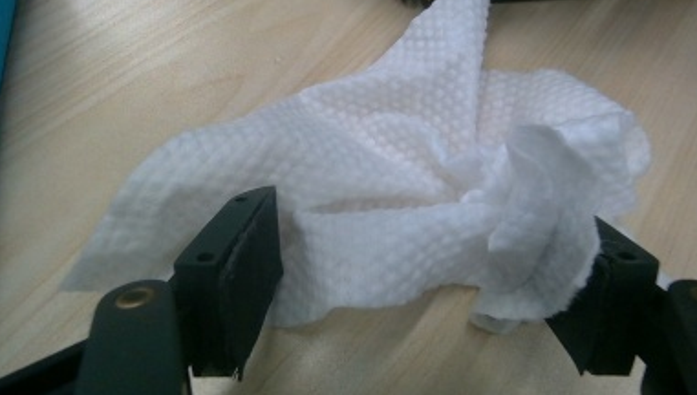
Work out how far the wipe at [410, 154] is from the camera's viewpoint. Roughly is fine.
~10 cm

Estimate how far from the lens the spot at pixel [360, 55] is. Roughly is fine.
~14 cm

Is the spot at pixel [472, 247] nearer than 18 cm to the camera or not? True or false?
True

What is the distance between the camera and the spot at pixel [566, 32]? Roughly is fine.
~15 cm

Is it more than 30 cm from the camera to the spot at pixel [0, 79]? True or false?
False

Between the spot at pixel [37, 127] and the spot at pixel [624, 280], what's closest to the camera?
The spot at pixel [624, 280]

What's the camera depth reading for the spot at pixel [510, 264]? Roughly is fine.
~9 cm

